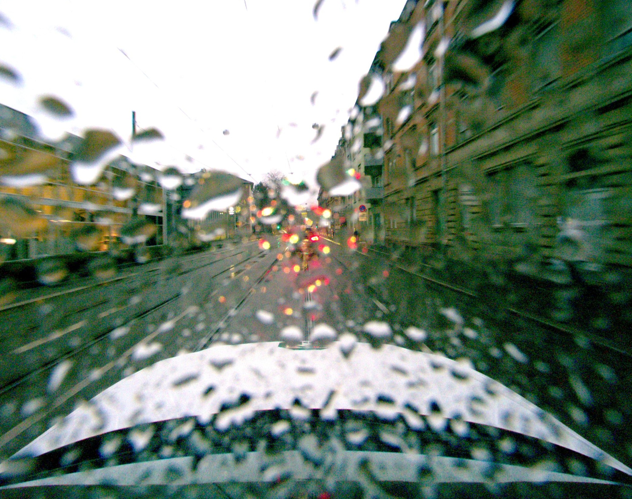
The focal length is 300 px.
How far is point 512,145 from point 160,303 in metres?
11.1

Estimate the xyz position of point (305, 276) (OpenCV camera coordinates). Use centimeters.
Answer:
(-64, 145, 1681)

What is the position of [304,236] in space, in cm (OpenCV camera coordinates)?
(-69, -79, 1681)

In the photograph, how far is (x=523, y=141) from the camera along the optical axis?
9.11m

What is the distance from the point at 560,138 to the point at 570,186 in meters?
1.29

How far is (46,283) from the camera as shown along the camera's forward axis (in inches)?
349

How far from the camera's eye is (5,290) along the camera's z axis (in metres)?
7.53

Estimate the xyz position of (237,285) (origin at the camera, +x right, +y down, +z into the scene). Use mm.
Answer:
(-2239, 984, 8294)

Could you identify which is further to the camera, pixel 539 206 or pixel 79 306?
pixel 539 206

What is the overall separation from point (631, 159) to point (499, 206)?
4505 mm

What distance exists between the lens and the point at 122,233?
1038 inches

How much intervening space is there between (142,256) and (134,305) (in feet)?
33.7

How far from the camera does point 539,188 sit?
8609 millimetres

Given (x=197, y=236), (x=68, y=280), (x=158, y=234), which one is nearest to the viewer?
(x=68, y=280)

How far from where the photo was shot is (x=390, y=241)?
23.8m

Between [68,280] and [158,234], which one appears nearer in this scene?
[68,280]

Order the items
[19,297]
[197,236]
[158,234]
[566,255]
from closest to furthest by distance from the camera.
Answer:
1. [566,255]
2. [19,297]
3. [158,234]
4. [197,236]

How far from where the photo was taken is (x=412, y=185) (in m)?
18.4

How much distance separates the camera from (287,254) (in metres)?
16.8

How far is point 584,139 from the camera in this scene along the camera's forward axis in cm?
735

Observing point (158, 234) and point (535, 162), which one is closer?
point (535, 162)

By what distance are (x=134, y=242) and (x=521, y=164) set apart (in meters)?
23.8

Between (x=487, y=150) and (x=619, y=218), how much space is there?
488cm
